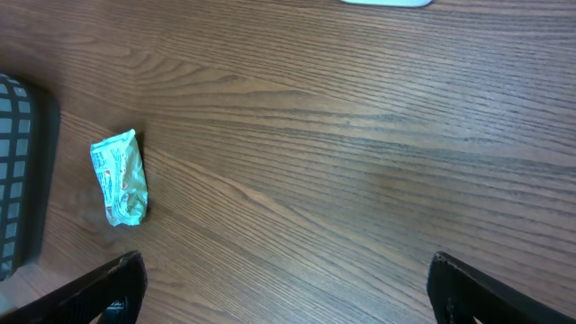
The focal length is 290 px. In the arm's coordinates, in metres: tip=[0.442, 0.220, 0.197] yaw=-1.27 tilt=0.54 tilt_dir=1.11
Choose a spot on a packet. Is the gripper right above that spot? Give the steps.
Packet: pixel (114, 153)
Where the gripper would land: (369, 184)
Error right in the image ≈ -0.330 m
Error up in the image ≈ 0.023 m
Image right, in the arm's axes = (cos(yaw), sin(yaw)) = (cos(-1.27), sin(-1.27)) = (0.296, -0.955)
Image up, in the arm's axes = (-sin(yaw), cos(yaw)) = (0.955, 0.296)
Move = error right * image right + error up * image up = -0.330 * (0.296, -0.955) + 0.023 * (0.955, 0.296) = (-0.076, 0.322) m
Target = tip + move = (0.442, 0.220) + (-0.076, 0.322) = (0.366, 0.542) m
Length of the move = sqrt((-0.076)^2 + 0.322^2) = 0.331 m
Lined up (within 0.02 m)? 0.331 >= 0.02, so no
